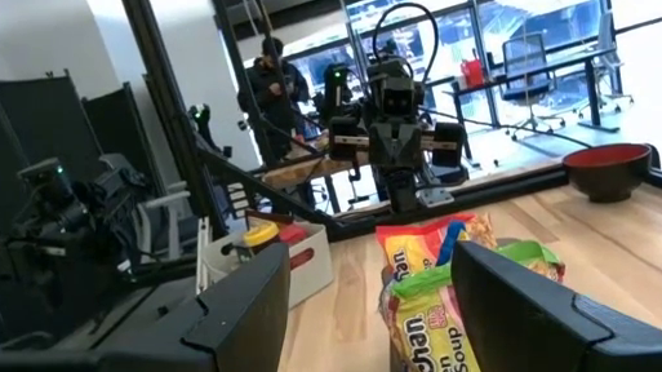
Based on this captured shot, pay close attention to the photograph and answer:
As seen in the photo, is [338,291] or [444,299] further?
[338,291]

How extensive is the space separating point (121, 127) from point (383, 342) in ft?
10.971

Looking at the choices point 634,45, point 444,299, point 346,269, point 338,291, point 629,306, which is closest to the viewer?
point 444,299

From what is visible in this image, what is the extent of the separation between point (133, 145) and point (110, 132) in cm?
21.2

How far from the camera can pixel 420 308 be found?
27.7 centimetres

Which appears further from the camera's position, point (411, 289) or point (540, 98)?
point (540, 98)

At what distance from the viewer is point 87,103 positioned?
328.7 cm

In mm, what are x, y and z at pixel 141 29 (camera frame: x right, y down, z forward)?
(-317, -262, 710)

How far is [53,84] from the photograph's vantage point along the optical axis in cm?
316.0

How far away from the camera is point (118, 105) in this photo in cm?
325.6

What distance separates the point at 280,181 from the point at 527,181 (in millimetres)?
1221

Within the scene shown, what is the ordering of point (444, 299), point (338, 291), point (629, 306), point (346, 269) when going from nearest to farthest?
1. point (444, 299)
2. point (629, 306)
3. point (338, 291)
4. point (346, 269)

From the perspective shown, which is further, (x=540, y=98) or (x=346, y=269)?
(x=540, y=98)

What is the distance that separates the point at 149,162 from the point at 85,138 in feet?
1.595

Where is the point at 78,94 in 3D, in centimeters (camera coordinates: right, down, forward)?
(-199.1, -71.5, 333.7)

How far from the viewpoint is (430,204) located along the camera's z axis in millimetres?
751

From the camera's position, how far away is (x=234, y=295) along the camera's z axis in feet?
0.246

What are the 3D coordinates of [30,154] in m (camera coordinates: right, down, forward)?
(-2.000, -0.209, 2.814)

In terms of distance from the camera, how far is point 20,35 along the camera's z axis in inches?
142.65

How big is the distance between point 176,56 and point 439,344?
395.2 cm

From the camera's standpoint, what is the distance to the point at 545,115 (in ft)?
12.304

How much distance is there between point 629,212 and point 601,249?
4.72 inches

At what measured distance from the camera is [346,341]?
45.8 cm
